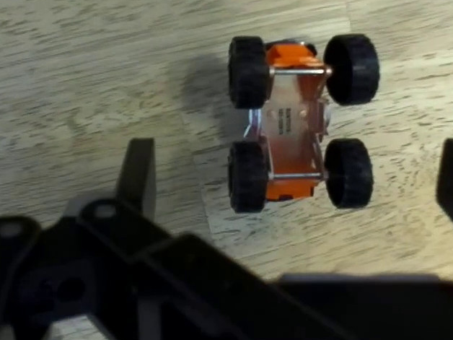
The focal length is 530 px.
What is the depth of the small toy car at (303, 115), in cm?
21.2
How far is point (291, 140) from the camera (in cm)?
20.5
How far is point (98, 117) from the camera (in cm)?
23.3
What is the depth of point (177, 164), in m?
0.239
